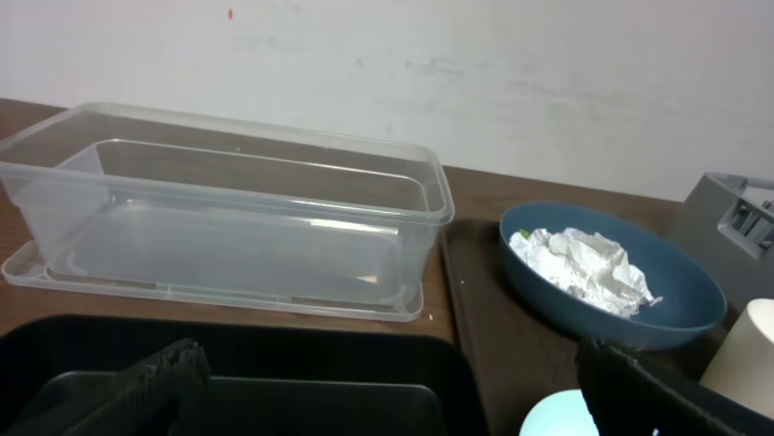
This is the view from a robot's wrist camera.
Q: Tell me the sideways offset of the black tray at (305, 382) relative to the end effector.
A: 2.2 in left, more or less.
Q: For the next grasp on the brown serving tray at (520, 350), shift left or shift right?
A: Easy: right.
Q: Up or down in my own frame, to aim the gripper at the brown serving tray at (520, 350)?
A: Shift down.
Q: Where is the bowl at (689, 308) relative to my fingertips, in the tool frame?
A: It's 10.8 in right, 6.2 in down and 8.4 in forward.
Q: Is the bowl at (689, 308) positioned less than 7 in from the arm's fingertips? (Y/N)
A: N
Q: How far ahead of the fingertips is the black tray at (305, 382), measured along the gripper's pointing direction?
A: Around 4.6 in to go.
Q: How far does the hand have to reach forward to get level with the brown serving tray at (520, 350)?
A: 6.6 in or so.
